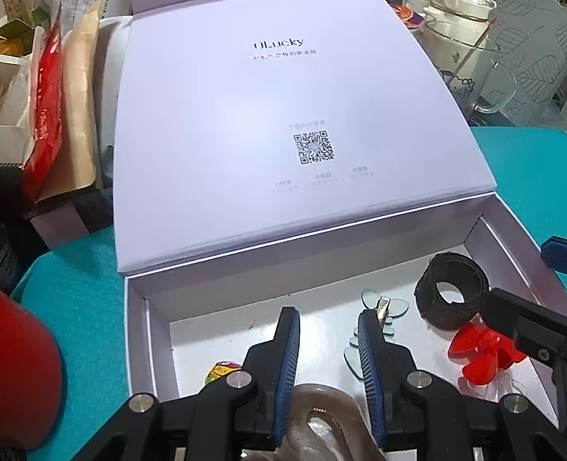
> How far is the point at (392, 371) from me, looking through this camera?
7.8 cm
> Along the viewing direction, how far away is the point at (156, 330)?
16.0 cm
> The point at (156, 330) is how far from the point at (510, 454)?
16.5 cm
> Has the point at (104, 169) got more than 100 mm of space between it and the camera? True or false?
true
